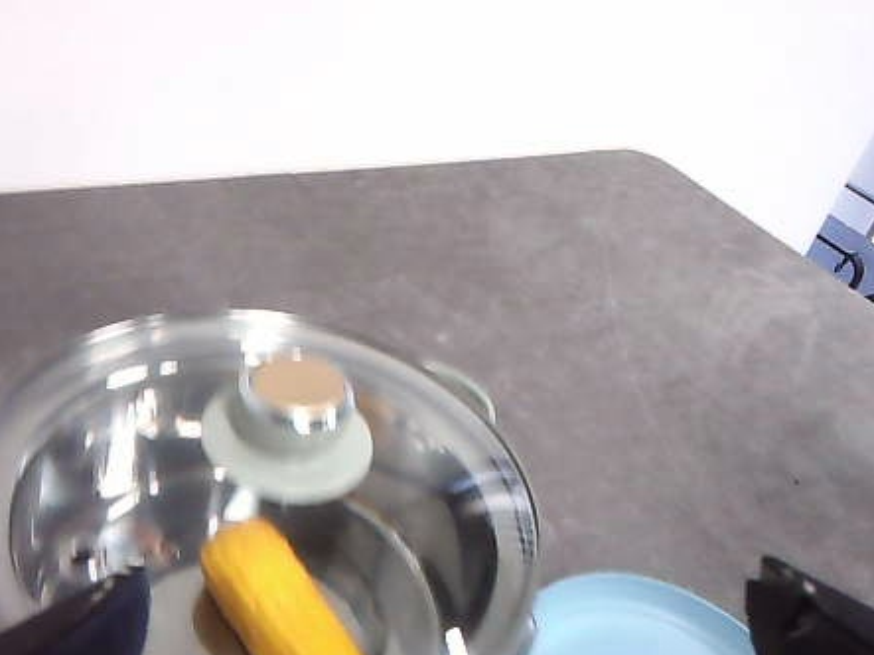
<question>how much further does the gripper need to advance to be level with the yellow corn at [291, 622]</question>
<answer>24 cm</answer>
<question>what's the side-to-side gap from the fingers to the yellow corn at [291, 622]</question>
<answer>left 7 cm</answer>
